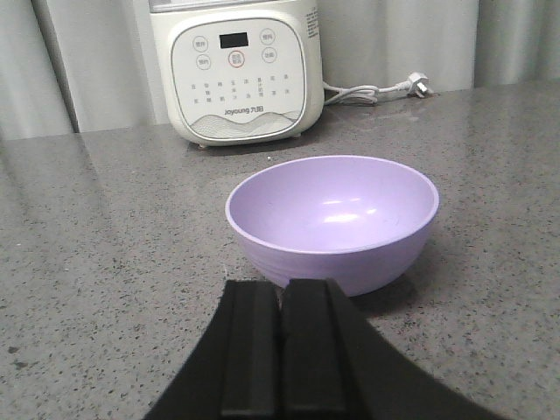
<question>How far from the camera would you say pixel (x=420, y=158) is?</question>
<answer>Roughly 45.8 cm.</answer>
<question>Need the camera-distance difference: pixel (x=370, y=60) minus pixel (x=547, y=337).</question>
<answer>Just about 44.4 cm.</answer>
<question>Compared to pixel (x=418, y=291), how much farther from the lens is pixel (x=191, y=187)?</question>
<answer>18.2 cm farther.</answer>
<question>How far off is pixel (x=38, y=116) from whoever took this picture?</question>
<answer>I'd estimate 68.6 cm.</answer>
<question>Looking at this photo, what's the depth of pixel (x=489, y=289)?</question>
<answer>I'd estimate 26.6 cm.</answer>
